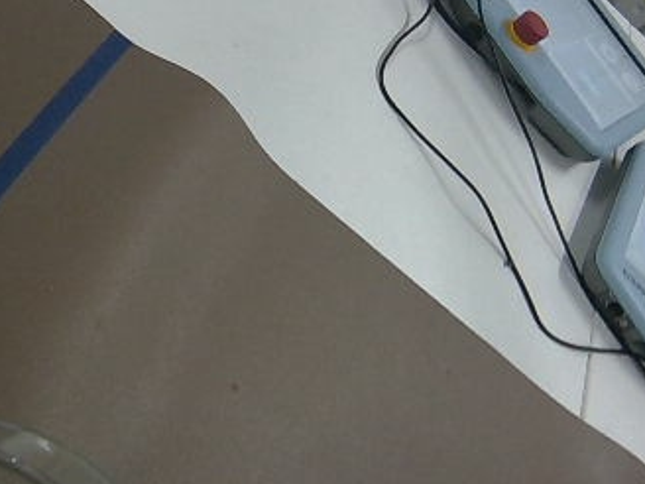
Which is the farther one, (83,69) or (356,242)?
(356,242)

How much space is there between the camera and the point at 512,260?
2.286 ft

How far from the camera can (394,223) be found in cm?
63.0

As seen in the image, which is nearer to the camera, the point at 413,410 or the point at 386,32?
the point at 413,410

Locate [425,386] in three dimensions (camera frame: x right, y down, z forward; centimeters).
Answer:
(4.5, 6.4, 41.7)

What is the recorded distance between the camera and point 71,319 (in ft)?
1.035

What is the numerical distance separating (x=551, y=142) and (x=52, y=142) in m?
0.557

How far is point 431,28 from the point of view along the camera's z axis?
2.557ft

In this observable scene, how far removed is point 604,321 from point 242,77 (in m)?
0.343

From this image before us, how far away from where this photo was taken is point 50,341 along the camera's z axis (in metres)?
0.307

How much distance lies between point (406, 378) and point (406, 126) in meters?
0.316

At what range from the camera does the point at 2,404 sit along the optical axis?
0.940 ft

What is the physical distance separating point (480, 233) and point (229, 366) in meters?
0.372

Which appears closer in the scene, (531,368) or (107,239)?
(107,239)

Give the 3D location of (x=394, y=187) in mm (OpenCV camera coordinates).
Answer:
(49, -38, 648)

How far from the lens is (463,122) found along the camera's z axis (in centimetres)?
74.3

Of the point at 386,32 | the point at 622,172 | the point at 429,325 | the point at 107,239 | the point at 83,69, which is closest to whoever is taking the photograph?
the point at 107,239

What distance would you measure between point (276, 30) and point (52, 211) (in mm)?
352

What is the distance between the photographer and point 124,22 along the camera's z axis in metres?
0.555

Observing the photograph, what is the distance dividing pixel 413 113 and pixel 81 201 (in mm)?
407

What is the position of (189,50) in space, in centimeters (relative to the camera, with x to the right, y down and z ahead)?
(-8.5, -12.4, 58.0)

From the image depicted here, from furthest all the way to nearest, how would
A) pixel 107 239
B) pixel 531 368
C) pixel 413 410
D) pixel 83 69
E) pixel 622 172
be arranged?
1. pixel 622 172
2. pixel 531 368
3. pixel 413 410
4. pixel 83 69
5. pixel 107 239

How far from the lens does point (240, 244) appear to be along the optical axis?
38.3 centimetres
